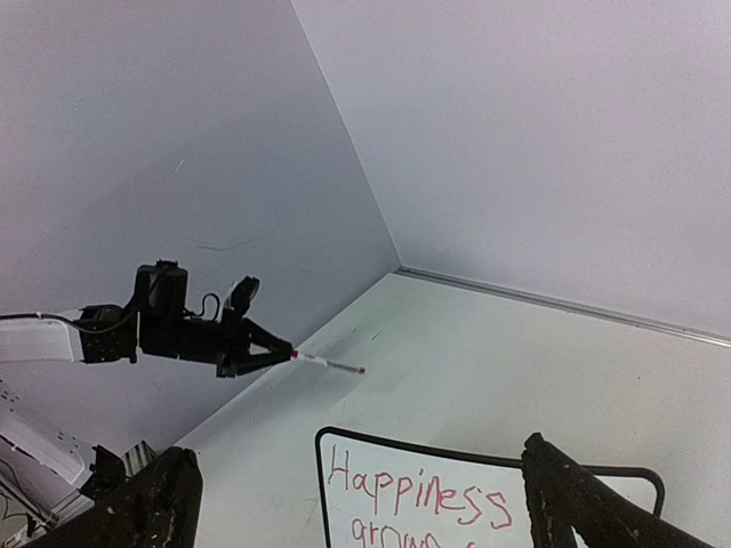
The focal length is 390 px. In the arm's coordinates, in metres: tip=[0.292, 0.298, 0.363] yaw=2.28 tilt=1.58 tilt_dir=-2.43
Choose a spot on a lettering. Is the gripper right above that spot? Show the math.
Lettering: at (417, 494)
Where the gripper would land: below the image
Gap right in the image ≈ -0.029 m
Gap up in the image ≈ 0.114 m
Image right, in the arm's axes = (cos(yaw), sin(yaw)) = (cos(2.28), sin(2.28)) = (-0.651, 0.759)
Image up, in the arm's axes = (-sin(yaw), cos(yaw)) = (-0.759, -0.651)
Move = gap right × image right + gap up × image up = -0.029 × (-0.651, 0.759) + 0.114 × (-0.759, -0.651) = (-0.068, -0.096) m
Goal = tip + move = (0.292, 0.298) + (-0.068, -0.096) = (0.224, 0.202) m
Distance to move = √((-0.068)² + (-0.096)²) = 0.118 m
Lined up (within 0.02 m)? 0.118 ≥ 0.02, so no
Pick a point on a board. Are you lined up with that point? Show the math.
Board: at (480, 470)
Where the gripper would land: below the image
Gap right in the image ≈ 0.026 m
Gap up in the image ≈ 0.102 m
Image right, in the arm's axes = (cos(yaw), sin(yaw)) = (cos(2.28), sin(2.28)) = (-0.651, 0.759)
Image up, in the arm's axes = (-sin(yaw), cos(yaw)) = (-0.759, -0.651)
Move = gap right × image right + gap up × image up = 0.026 × (-0.651, 0.759) + 0.102 × (-0.759, -0.651) = (-0.094, -0.047) m
Goal = tip + move = (0.292, 0.298) + (-0.094, -0.047) = (0.198, 0.251) m
Distance to move = √((-0.094)² + (-0.047)²) = 0.105 m
Lined up (within 0.02 m)? 0.105 ≥ 0.02, so no
